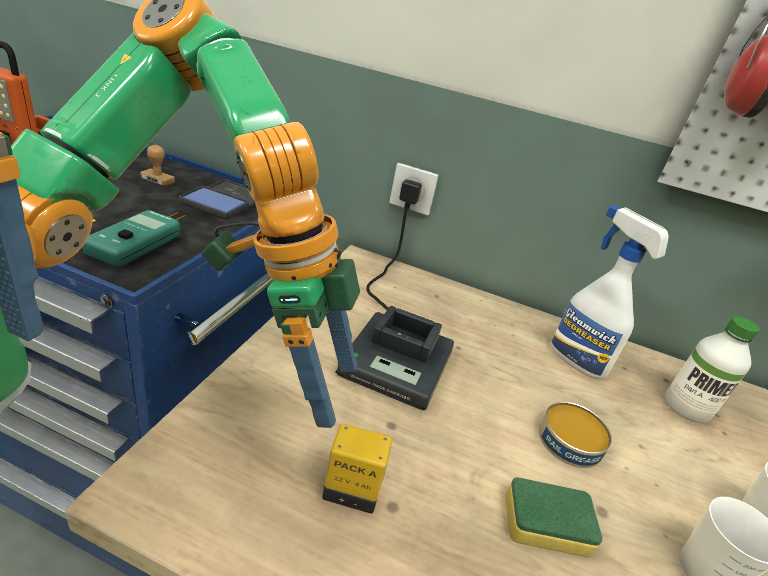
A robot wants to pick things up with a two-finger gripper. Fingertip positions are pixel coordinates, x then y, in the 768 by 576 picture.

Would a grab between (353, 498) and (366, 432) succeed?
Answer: Yes

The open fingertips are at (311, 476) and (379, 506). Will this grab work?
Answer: No

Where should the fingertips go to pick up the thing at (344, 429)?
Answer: [[319, 461], [395, 464]]

